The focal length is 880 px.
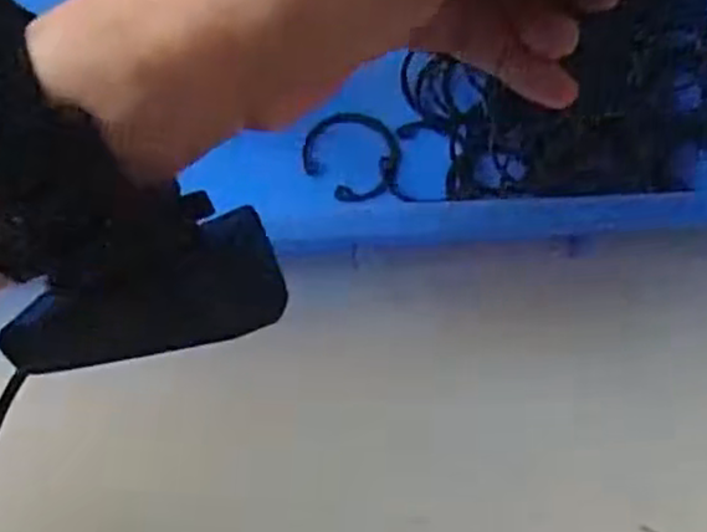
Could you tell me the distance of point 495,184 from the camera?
0.330m

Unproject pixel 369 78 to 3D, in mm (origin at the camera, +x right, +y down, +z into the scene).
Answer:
(6, -73, 341)

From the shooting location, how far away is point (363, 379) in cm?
32.2

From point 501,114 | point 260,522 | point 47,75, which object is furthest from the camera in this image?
point 501,114

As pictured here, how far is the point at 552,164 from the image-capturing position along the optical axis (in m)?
0.335

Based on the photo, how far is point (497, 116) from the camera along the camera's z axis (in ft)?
1.097

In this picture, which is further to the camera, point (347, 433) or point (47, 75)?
point (347, 433)

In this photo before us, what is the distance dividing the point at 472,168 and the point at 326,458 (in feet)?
0.392

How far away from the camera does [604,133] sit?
33.9 cm

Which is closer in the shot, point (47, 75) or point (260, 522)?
point (47, 75)

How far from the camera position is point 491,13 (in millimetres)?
237

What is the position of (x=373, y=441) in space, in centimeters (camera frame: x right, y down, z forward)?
(0.7, 6.3, 31.7)

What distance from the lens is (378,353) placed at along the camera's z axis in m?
0.324

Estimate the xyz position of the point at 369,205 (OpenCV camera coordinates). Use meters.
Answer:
(0.006, -0.023, 0.330)

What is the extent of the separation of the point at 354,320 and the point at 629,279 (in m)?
0.105

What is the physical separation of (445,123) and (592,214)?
0.214 ft

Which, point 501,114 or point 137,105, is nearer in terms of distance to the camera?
point 137,105

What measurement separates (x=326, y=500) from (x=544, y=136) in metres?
0.158

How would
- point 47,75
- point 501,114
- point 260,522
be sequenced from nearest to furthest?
point 47,75 → point 260,522 → point 501,114

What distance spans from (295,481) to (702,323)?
163 millimetres

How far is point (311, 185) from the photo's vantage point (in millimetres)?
329

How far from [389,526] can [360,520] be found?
10mm

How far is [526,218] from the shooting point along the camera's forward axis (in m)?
0.332
